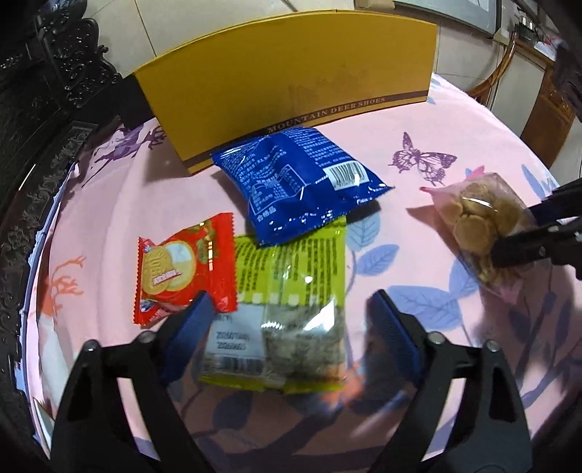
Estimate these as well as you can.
farther one between the surface at column 179, row 189 and the surface at column 251, row 399	the surface at column 179, row 189
farther target (the surface at column 458, row 94, the surface at column 298, row 269)	the surface at column 458, row 94
depth excess of the surface at column 267, row 158 over the surface at column 404, row 275	1.3 inches
the surface at column 251, row 399 / the surface at column 131, row 309 distance	4.5 inches
